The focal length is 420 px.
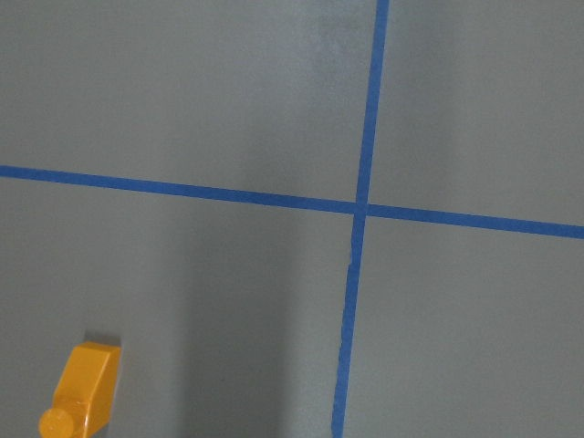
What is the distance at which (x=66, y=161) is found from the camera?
37.0 cm

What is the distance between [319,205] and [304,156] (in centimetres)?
4.4

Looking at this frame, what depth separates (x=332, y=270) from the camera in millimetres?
349

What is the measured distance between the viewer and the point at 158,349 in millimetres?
356

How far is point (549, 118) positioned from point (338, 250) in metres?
0.203

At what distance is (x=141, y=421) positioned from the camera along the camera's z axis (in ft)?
1.163

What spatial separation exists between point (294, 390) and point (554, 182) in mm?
271

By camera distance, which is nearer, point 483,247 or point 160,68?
point 483,247

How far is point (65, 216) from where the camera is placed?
0.367m

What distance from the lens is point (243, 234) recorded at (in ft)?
1.168

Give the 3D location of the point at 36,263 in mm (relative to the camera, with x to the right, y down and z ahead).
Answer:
(-224, 40, 367)

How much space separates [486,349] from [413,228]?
0.370 ft

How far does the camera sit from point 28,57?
378mm

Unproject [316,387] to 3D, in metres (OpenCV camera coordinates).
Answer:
(0.019, 0.139, 0.346)

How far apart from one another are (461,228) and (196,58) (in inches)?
10.48

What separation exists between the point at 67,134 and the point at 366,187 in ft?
0.870

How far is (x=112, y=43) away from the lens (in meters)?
0.373

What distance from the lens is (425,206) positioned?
13.64 inches

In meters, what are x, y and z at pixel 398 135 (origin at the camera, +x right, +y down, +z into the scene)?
(0.087, -0.068, 0.351)

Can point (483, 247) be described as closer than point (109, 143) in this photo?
Yes
